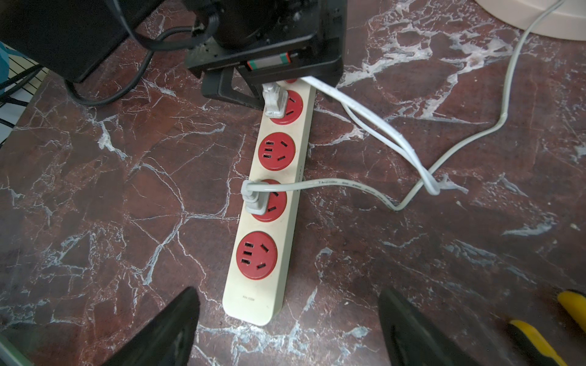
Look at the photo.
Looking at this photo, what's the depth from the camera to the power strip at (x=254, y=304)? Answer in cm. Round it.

17 cm.

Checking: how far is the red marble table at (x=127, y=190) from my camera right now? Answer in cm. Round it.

27 cm.

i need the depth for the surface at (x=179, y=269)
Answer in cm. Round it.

22 cm.

